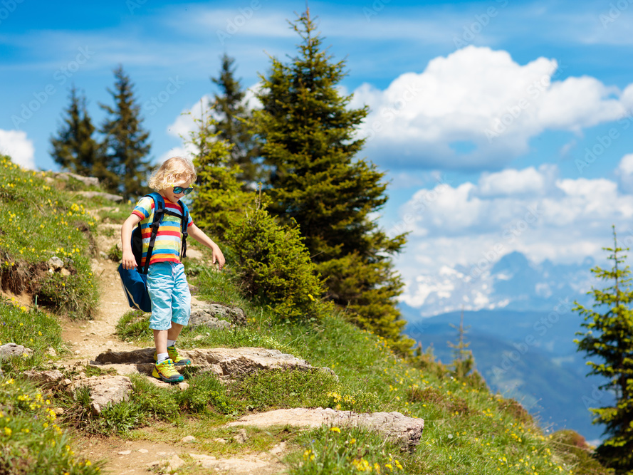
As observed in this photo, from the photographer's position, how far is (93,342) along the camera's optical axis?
7.37 meters

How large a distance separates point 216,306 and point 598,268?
14702mm

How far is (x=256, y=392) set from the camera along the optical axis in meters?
5.72

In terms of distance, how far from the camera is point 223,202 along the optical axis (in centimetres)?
1357

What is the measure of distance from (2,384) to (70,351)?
256 centimetres

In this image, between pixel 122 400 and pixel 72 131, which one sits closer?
pixel 122 400

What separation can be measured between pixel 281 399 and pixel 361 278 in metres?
10.9

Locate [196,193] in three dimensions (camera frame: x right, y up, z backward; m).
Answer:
(-3.51, 1.30, -13.72)

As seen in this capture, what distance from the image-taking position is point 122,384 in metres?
5.11

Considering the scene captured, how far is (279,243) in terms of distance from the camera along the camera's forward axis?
9.17m

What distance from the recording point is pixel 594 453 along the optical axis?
15.3m

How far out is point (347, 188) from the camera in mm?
16505

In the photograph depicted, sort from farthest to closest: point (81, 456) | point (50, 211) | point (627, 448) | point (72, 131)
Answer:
1. point (72, 131)
2. point (627, 448)
3. point (50, 211)
4. point (81, 456)

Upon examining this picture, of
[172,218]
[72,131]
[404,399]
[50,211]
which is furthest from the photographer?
[72,131]

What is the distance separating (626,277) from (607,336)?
2.14 metres

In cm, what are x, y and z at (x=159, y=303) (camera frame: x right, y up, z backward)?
(-186, -78, -556)

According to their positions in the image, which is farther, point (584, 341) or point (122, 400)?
point (584, 341)

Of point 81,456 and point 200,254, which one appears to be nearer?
point 81,456

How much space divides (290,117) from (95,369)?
12.9 m

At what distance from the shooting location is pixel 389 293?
18017mm

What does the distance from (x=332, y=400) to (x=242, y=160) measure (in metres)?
29.9

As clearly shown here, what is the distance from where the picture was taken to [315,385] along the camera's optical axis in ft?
19.9

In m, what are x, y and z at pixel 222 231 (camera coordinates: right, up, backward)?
(-2.73, 0.17, -13.57)
